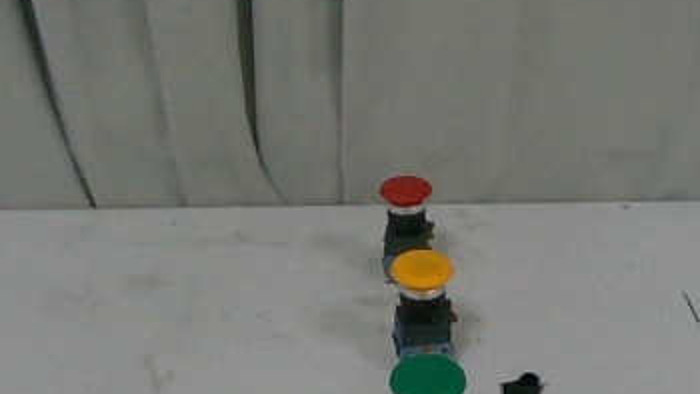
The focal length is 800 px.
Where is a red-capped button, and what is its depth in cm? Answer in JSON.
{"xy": [405, 191], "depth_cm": 58.0}
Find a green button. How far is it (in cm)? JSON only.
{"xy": [427, 383], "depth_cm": 39.4}
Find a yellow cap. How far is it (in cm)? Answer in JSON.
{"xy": [421, 271], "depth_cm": 48.5}
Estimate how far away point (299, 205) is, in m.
0.718
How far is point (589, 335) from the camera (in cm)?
54.7
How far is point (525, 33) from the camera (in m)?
0.618
